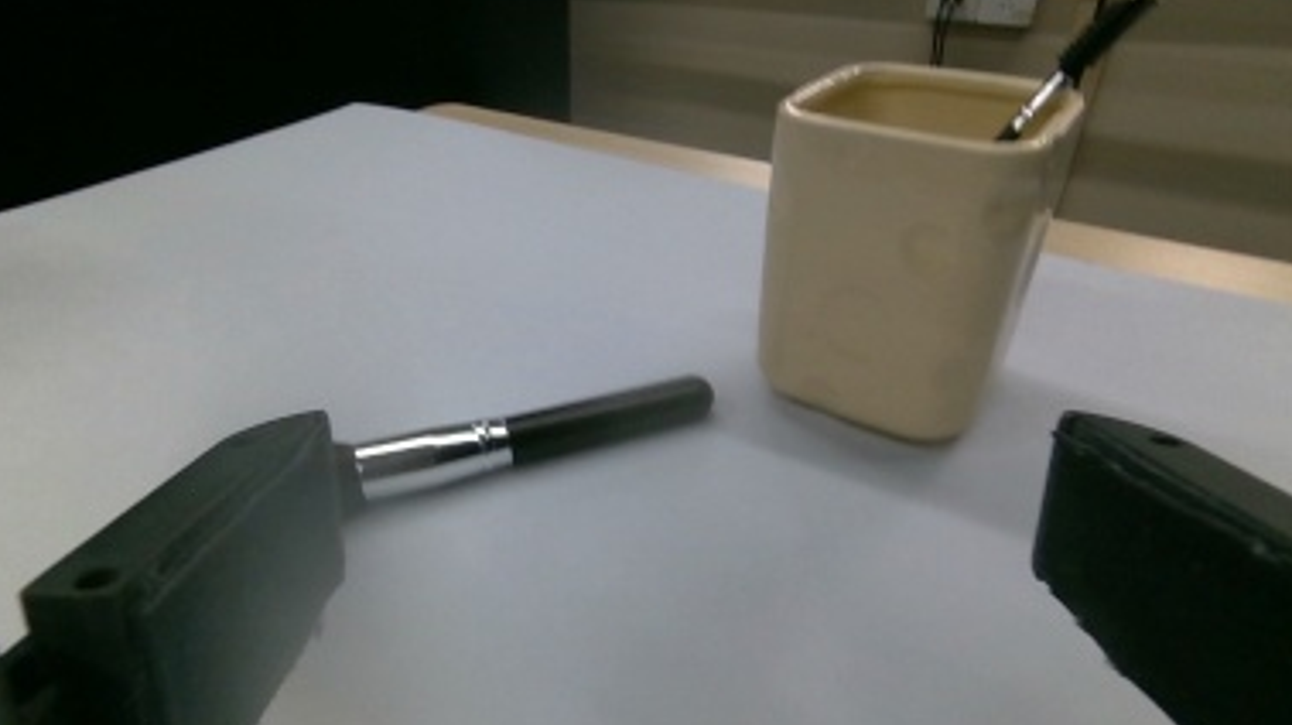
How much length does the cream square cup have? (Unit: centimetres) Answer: Measured end to end, the cream square cup is approximately 12.9cm.
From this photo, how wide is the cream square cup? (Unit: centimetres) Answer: From the image, the width of the cream square cup is estimated at 8.2cm.
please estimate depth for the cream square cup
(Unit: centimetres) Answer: The estimated depth of the cream square cup from the camera is 21.5cm.
